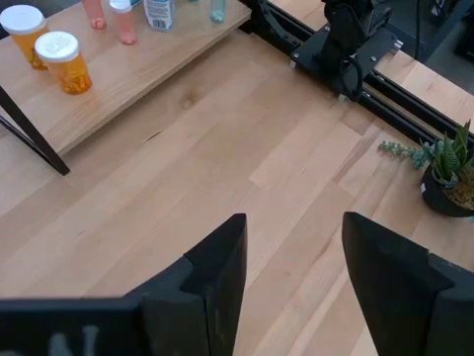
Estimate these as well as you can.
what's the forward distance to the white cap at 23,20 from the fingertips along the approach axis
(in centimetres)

About 31.1 centimetres.

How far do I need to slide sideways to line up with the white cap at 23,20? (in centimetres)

29.8 centimetres to the left.

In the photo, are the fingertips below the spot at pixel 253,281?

No.

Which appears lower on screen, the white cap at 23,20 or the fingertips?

The fingertips.

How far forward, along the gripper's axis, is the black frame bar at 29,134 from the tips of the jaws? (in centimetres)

About 22.6 centimetres.

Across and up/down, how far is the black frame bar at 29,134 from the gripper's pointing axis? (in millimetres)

262 millimetres to the left; 22 millimetres down.

